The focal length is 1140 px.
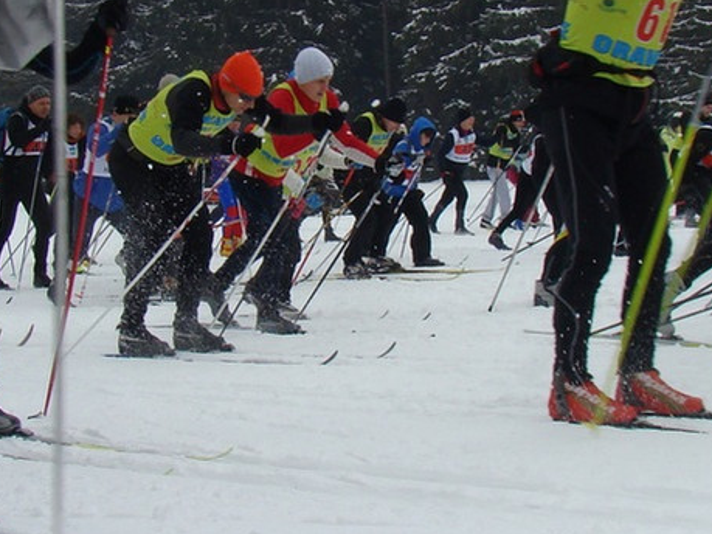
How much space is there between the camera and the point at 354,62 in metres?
38.0

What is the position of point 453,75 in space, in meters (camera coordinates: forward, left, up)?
(33.70, -2.91, 5.71)

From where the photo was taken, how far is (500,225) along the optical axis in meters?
14.1

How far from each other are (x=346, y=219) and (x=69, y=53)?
1657cm

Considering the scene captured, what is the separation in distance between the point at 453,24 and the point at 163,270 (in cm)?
2769

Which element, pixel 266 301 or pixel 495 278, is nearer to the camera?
pixel 266 301

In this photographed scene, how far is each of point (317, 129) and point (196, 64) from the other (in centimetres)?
2608

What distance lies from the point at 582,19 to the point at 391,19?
1376 inches

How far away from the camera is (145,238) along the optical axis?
7.51 metres

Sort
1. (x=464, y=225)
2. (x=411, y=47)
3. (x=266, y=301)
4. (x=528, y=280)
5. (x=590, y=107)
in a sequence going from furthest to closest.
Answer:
(x=411, y=47), (x=464, y=225), (x=528, y=280), (x=266, y=301), (x=590, y=107)

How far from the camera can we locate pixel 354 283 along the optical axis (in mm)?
11421

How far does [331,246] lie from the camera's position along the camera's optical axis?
15.2 meters

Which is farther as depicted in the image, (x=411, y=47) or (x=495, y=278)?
(x=411, y=47)

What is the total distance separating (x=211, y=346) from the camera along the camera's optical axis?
721 centimetres

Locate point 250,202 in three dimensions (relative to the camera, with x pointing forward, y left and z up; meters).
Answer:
(8.56, 0.80, 0.49)

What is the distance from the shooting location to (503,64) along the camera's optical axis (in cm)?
3197

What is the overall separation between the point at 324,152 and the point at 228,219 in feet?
5.19

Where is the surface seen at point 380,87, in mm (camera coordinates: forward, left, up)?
(38564, -842, 6120)

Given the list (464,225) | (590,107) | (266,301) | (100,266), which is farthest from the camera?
(464,225)

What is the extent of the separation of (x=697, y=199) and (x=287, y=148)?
5.36m

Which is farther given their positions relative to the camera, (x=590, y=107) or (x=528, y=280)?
(x=528, y=280)

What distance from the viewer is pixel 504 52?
106ft

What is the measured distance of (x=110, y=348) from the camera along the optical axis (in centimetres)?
741
